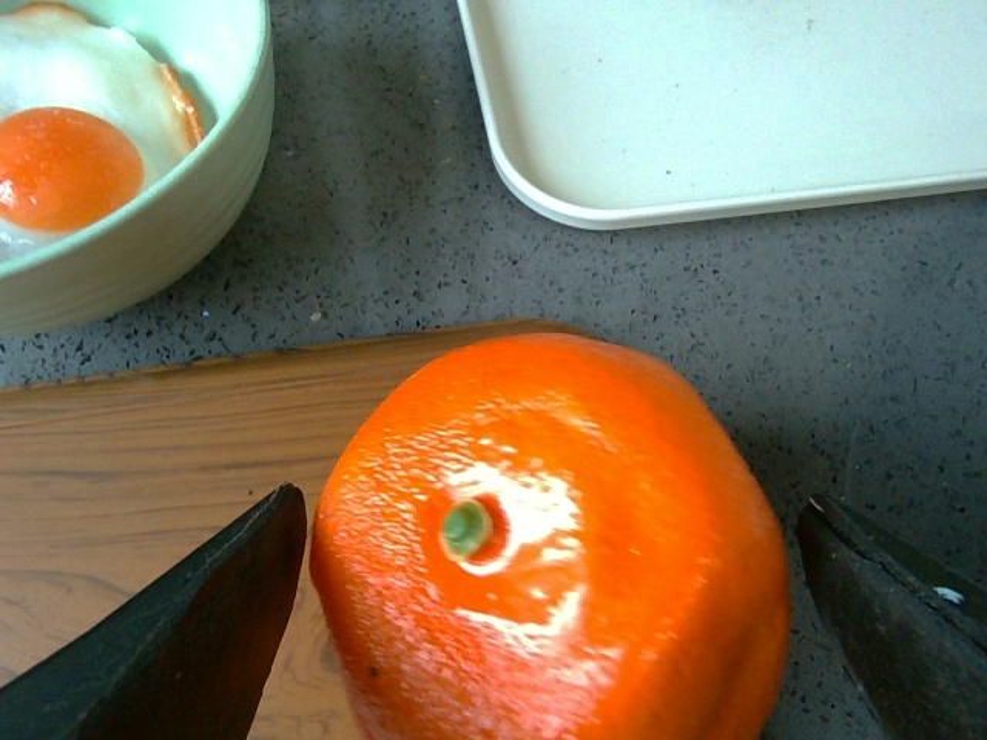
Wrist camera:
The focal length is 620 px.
[request] Determine, in the wrist camera frame, whether the TCP must shift up or down to point straight at the green bowl at [114, 262].
[A] up
[B] down
[reply] A
[request] I need the distance between the fingertips and the cutting board at [128, 466].
[A] 6.8 centimetres
[B] 3.3 centimetres
[C] 9.8 centimetres
[D] 4.7 centimetres
[reply] C
[request] What distance is the orange at [549, 546] from the robot's fingertips?
[A] 27.6 centimetres
[B] 5.7 centimetres
[C] 2.6 centimetres
[D] 12.6 centimetres
[reply] C
[request] how far sideways is the green bowl at [114, 262] from the tool tip
[A] left: 8.4 centimetres
[B] right: 8.4 centimetres
[reply] A
[request] Approach-axis distance from fingertips to the green bowl at [114, 262], please.
[A] 2.6 centimetres
[B] 4.0 centimetres
[C] 6.2 centimetres
[reply] B
